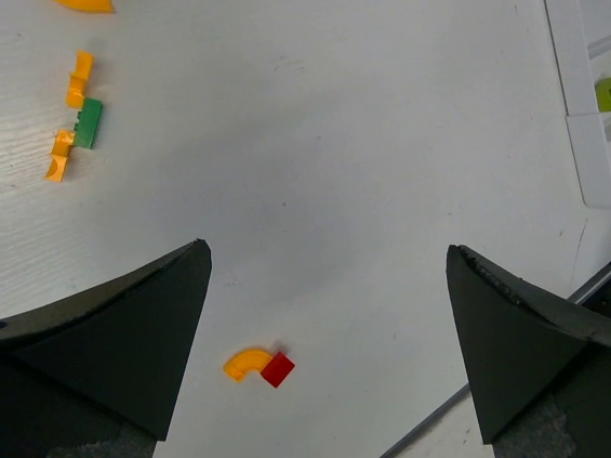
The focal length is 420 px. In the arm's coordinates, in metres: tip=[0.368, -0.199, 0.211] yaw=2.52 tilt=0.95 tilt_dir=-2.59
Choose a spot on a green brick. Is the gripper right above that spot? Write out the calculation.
Green brick: pixel (88, 117)
Spot straight below the gripper: (212, 214)
Error right in the picture ≈ -0.081 m
Error up in the picture ≈ 0.065 m
Picture right, in the arm's axes = (cos(yaw), sin(yaw)) = (cos(2.52), sin(2.52)) = (-0.813, 0.582)
Picture up, in the arm's axes = (-sin(yaw), cos(yaw)) = (-0.582, -0.813)
Move = error right × picture right + error up × picture up = -0.081 × (-0.813, 0.582) + 0.065 × (-0.582, -0.813) = (0.028, -0.100) m
Goal = tip + move = (0.368, -0.199) + (0.028, -0.100) = (0.396, -0.299) m
Length of the move = √(0.028² + (-0.100)²) = 0.104 m
Lined up (within 0.02 m)? 0.104 ≥ 0.02, so no
